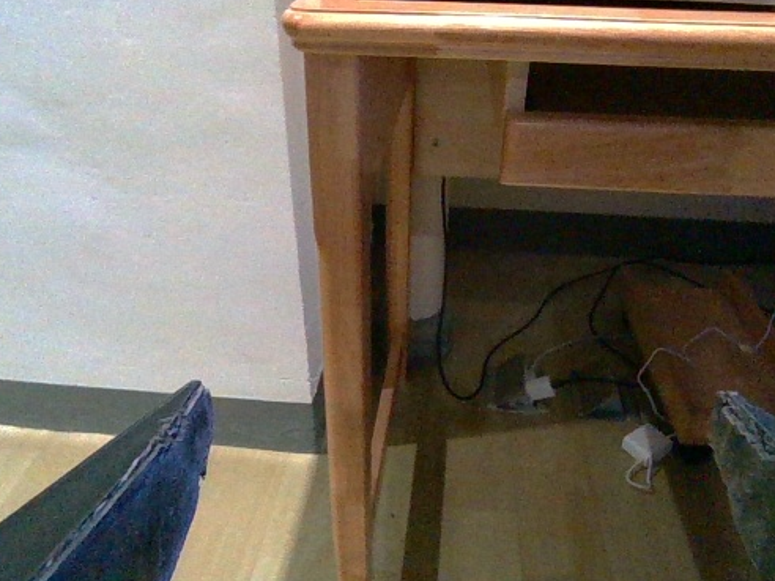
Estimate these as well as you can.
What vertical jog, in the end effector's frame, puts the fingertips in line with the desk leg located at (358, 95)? Go 1.3 inches down.
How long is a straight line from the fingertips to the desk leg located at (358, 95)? Close to 13.6 inches.
